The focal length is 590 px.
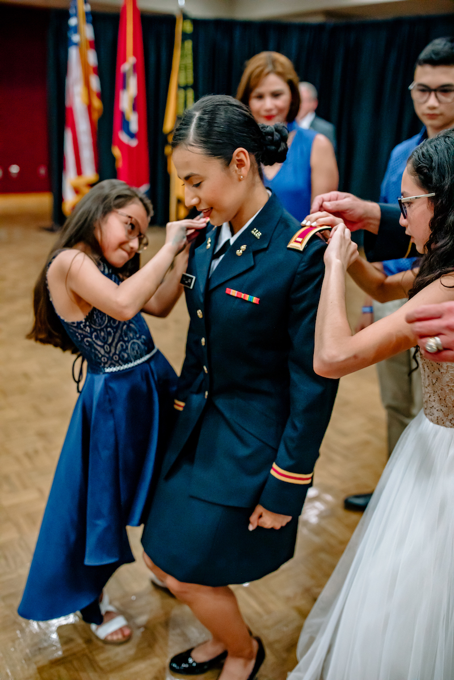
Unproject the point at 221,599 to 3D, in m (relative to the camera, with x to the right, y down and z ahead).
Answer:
(-0.02, 0.70, 1.61)

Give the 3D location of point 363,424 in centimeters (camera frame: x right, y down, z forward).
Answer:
(77, 48, 336)

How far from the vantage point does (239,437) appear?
151 centimetres

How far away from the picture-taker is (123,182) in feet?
5.73

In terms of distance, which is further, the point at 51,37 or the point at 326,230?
the point at 51,37

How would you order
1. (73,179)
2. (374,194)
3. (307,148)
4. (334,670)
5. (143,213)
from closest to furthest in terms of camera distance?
(334,670)
(143,213)
(307,148)
(73,179)
(374,194)

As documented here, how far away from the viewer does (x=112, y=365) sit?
1.73 meters

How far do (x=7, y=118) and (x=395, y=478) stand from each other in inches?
394

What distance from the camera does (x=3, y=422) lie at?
10.4ft

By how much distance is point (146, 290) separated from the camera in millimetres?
1568

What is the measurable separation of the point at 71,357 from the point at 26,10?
7.42 m

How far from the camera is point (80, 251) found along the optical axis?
1.66m

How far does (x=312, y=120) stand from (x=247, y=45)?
138 inches

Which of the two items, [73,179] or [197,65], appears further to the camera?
[197,65]

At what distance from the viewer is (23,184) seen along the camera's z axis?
10352 mm

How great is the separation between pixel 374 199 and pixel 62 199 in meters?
4.58

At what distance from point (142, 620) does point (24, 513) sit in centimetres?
76

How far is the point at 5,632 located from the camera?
73.3 inches

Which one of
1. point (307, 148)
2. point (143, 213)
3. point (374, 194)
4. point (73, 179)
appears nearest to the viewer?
point (143, 213)

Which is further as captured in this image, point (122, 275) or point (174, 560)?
point (122, 275)

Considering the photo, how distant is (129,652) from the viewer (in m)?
1.82

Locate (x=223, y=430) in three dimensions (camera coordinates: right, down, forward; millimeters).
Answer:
(-8, 235, 1533)

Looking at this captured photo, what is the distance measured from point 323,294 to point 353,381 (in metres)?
2.79
